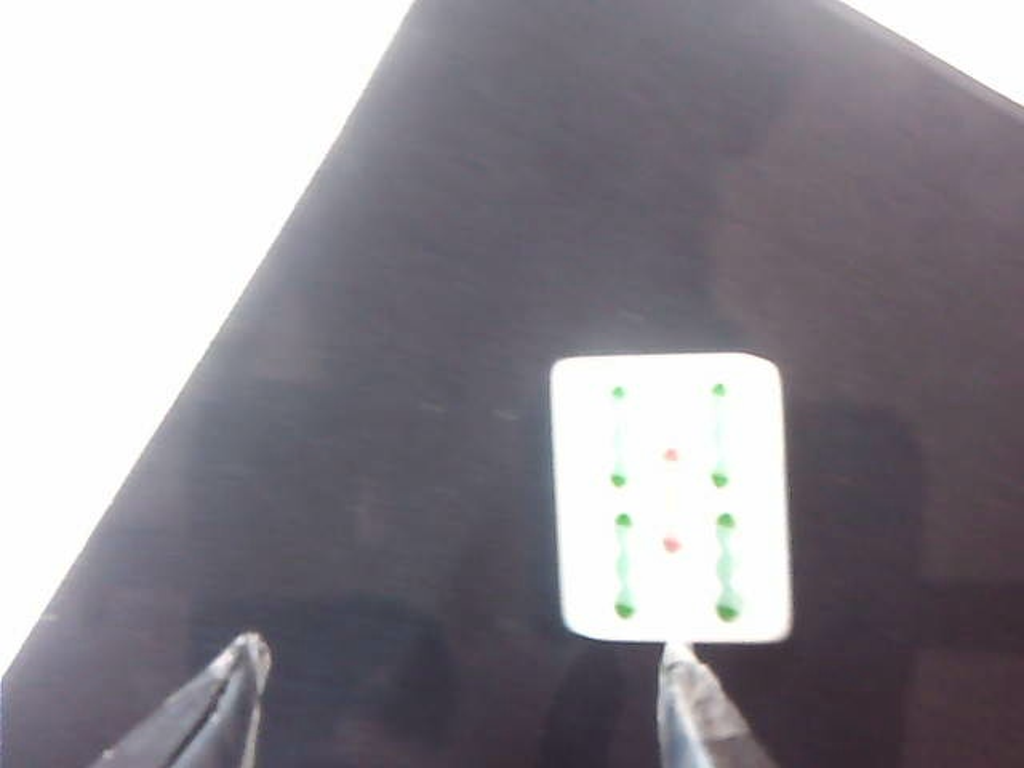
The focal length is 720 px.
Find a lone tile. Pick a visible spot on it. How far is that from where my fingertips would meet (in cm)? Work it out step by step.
Where the fingertips would meet: pixel (454, 677), depth ≈ 9.5 cm
Lone tile: pixel (672, 496), depth ≈ 11.6 cm
Ahead = object depth - fingertip depth = 11.6 - 9.5 = 2.1 cm
Right of the fingertips ≈ 3.3 cm
Down from the fingertips ≈ -2.0 cm
Straight-line distance = sqrt(ahead^2 + right^2 + down^2) = sqrt(2.1^2 + 3.3^2 + (-2.0)^2) = 4.4 cm
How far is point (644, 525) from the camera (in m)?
0.12
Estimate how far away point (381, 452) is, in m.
0.14
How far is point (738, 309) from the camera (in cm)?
13.8
